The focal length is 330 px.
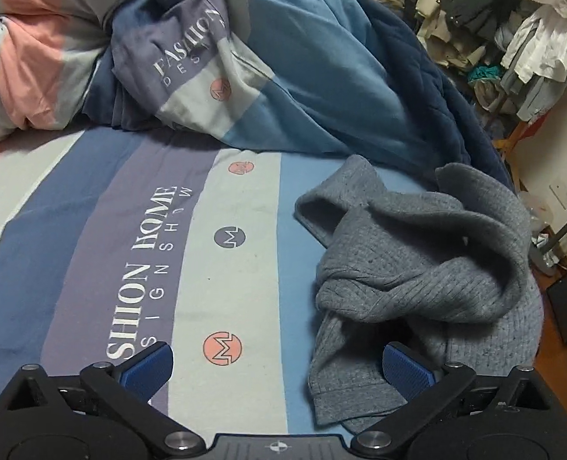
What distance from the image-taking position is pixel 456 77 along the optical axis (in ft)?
5.831

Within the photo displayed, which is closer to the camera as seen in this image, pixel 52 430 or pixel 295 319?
pixel 52 430

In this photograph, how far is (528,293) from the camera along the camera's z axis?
0.264 metres

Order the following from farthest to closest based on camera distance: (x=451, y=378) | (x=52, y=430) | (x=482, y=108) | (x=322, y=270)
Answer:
(x=482, y=108)
(x=322, y=270)
(x=451, y=378)
(x=52, y=430)

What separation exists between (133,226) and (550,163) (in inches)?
79.87

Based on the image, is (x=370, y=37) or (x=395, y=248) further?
(x=370, y=37)

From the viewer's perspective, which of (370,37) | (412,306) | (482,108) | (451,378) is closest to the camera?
(451,378)

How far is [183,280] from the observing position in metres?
0.359

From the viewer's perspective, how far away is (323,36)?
41.4 cm

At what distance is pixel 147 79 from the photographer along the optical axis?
47.2 centimetres

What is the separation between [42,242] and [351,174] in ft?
1.439

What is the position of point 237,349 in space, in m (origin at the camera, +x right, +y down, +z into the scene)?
(-0.047, 0.122, 0.314)

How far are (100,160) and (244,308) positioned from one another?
0.370 metres

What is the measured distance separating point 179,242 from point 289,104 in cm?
26.9

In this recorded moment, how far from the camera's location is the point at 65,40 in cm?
42.1

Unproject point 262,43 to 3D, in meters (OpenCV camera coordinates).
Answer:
(-0.031, -0.295, 0.449)

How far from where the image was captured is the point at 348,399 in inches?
11.13

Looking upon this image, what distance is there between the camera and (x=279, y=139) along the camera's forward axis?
532mm

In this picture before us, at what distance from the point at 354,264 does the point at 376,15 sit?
401 mm

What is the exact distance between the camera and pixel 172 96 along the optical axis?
48.3cm

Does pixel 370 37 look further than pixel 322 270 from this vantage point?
Yes

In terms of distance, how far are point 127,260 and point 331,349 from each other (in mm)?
260

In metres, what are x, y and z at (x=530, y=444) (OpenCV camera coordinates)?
(0.051, 0.041, 0.040)
